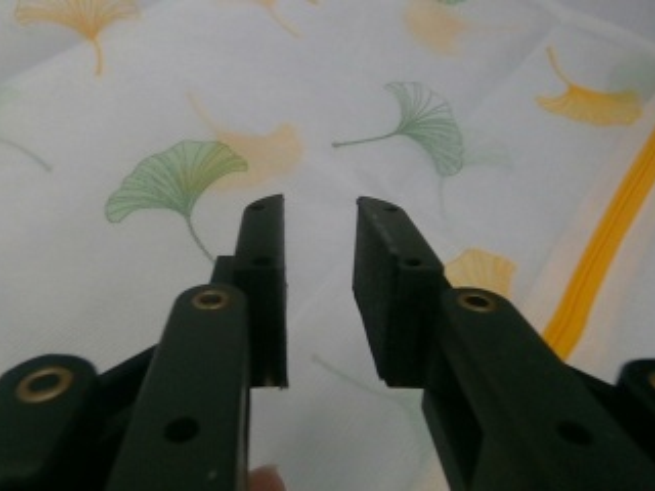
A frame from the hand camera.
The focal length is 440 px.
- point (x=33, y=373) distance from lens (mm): 60
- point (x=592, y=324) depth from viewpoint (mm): 162
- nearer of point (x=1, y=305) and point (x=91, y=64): point (x=1, y=305)
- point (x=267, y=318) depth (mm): 83
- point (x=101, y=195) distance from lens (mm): 159
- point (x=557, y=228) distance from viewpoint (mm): 183
